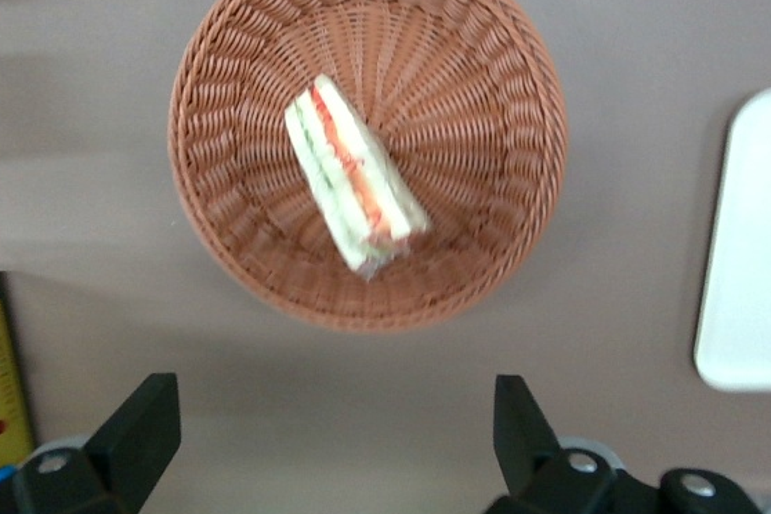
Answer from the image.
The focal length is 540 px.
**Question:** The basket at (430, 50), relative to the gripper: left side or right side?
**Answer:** Right

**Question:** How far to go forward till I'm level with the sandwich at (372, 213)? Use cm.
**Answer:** 18.8cm

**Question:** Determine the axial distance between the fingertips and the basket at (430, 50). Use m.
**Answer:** 0.273m

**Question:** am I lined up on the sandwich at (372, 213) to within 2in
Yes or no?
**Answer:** Yes

